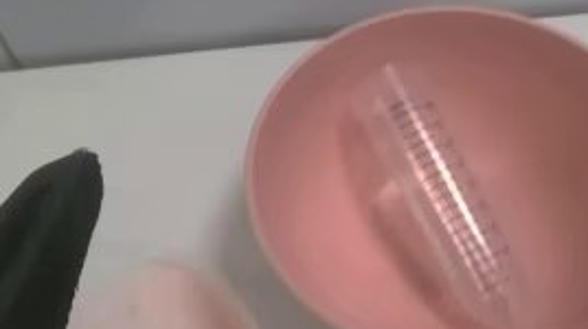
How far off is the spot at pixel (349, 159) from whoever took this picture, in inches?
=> The spot at pixel (349, 159) sits about 12.1 inches away.
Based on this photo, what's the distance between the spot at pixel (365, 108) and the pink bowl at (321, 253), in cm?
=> roughly 6.6 centimeters
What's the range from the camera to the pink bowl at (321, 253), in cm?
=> Somewhere near 28.6 centimeters.
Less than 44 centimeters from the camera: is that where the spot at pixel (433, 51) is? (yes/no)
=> Yes.
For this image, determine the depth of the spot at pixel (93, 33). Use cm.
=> I'd estimate 38.0 centimeters.
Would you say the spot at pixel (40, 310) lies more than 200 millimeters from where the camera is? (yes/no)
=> No.
